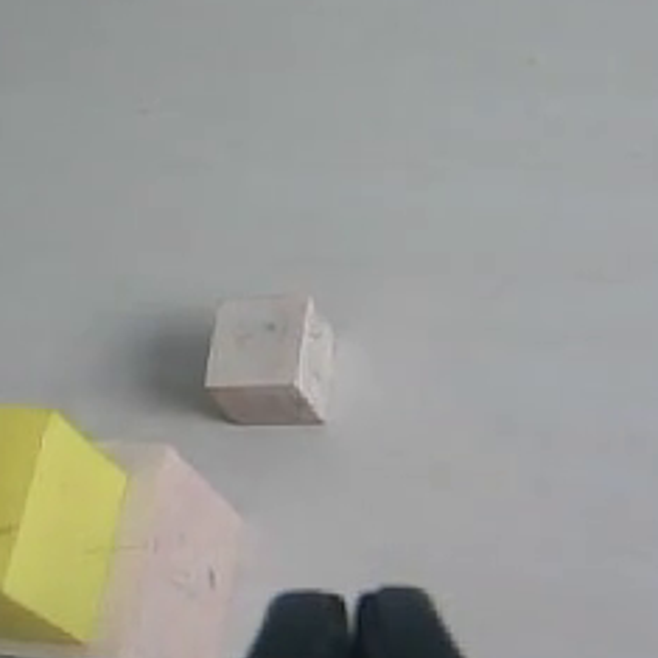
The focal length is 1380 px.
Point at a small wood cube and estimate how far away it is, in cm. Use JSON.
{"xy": [273, 343], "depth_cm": 54.1}
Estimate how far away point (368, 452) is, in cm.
55.0
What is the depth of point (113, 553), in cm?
46.8
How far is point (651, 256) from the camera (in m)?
0.555
